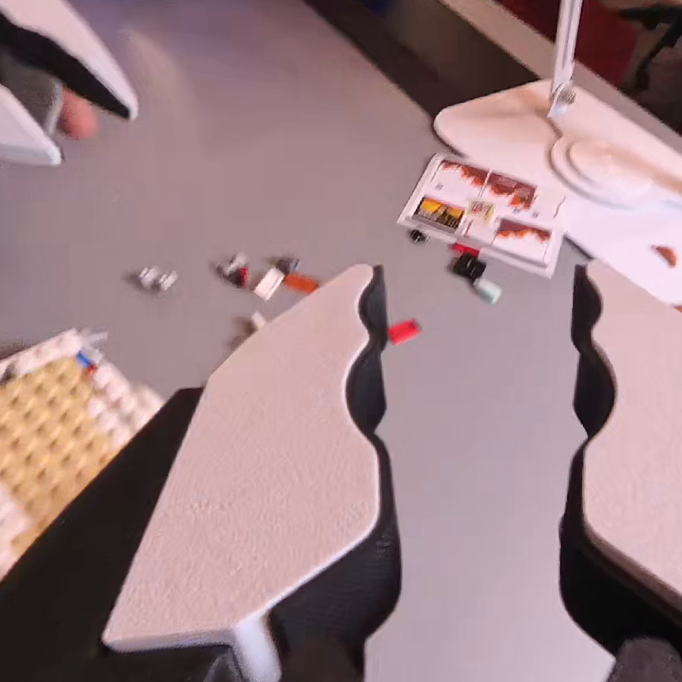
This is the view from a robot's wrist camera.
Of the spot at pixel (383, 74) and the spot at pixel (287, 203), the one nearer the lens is the spot at pixel (287, 203).
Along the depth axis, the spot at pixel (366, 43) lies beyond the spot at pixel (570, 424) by 22.5cm.
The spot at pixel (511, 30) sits 57.4cm from the camera.
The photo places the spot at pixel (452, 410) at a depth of 29.5cm.
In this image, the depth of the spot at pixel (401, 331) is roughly 32.0cm.
